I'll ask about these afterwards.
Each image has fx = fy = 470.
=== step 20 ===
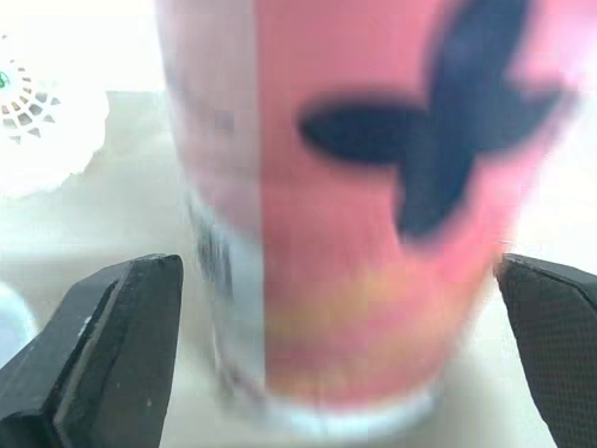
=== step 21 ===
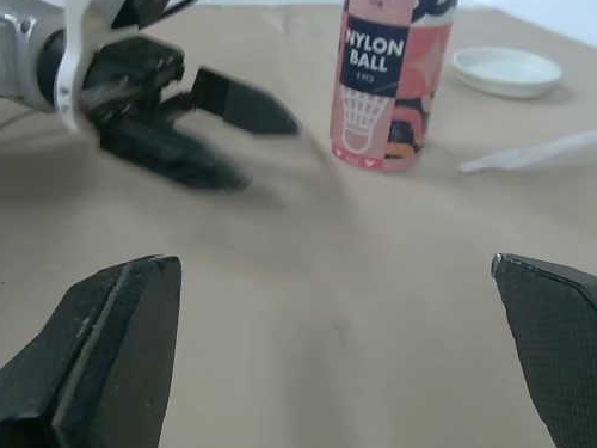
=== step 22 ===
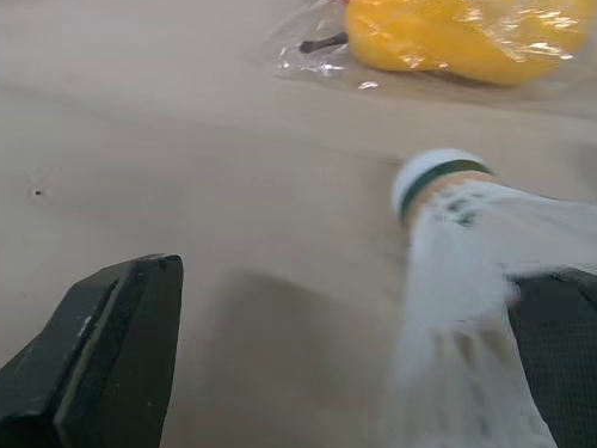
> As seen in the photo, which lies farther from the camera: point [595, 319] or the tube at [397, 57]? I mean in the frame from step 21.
tube at [397, 57]
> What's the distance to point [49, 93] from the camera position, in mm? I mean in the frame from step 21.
259
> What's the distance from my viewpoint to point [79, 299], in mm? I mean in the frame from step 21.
70
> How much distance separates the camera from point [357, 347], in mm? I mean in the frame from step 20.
76
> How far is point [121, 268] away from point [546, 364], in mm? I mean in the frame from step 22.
75
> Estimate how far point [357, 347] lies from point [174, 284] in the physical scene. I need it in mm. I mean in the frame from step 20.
39
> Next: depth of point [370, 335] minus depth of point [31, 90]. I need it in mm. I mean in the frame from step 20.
-109
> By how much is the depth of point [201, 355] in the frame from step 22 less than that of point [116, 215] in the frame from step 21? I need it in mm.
155
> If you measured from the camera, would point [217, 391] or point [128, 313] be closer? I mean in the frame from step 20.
point [128, 313]
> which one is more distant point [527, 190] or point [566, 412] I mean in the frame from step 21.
point [527, 190]
